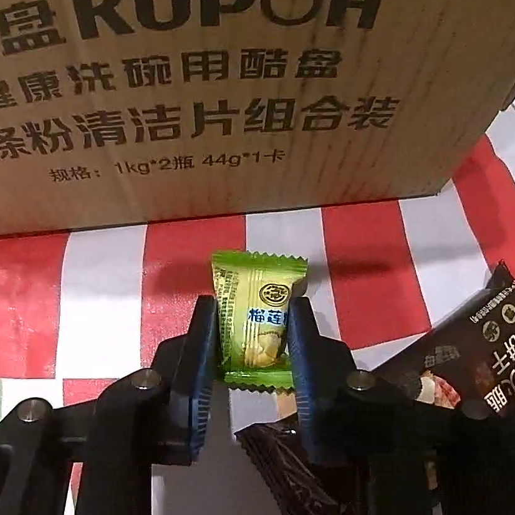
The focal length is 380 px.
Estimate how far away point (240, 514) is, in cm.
9.3
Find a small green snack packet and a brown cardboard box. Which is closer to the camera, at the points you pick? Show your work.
Small green snack packet: pixel (255, 283), depth ~ 12.0 cm
Brown cardboard box: pixel (47, 8), depth ~ 6.2 cm
Depths: 6.2 < 12.0
Closer to the camera: brown cardboard box
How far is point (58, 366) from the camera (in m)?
0.114
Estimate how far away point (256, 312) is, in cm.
11.6
